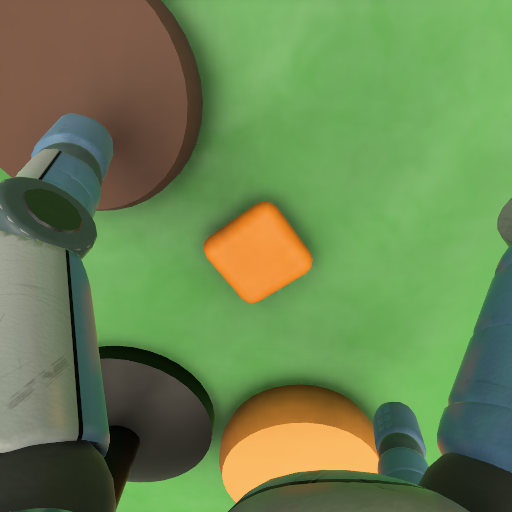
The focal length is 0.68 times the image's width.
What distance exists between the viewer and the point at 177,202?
0.609 feet

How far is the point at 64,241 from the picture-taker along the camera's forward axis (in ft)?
0.24

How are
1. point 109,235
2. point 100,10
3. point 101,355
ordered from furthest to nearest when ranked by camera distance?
point 101,355, point 109,235, point 100,10

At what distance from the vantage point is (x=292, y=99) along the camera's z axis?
163 mm

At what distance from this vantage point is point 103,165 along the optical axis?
114mm

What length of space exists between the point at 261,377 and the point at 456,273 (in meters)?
0.13

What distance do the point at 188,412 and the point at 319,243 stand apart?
0.14 m

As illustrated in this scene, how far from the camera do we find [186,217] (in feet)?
0.62

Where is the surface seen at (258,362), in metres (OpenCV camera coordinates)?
(0.002, 0.069, 0.230)

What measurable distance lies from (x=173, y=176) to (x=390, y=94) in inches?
4.13

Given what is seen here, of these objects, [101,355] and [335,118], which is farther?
[101,355]

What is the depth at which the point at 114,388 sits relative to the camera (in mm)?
219

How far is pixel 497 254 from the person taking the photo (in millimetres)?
192

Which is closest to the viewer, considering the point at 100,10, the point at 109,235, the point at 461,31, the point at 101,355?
the point at 100,10

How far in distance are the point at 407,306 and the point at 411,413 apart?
2.37 inches

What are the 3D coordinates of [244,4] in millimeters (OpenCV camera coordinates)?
(-5, -105, 148)

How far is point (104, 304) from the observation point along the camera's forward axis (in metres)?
0.21

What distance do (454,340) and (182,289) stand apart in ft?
0.55

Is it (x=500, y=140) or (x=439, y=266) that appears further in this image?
(x=439, y=266)

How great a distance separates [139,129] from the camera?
146 millimetres

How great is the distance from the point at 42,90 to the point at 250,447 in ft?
0.71

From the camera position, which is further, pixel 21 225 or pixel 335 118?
pixel 335 118

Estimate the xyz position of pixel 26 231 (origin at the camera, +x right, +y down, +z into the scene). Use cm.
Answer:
(-4.4, -0.5, 6.7)
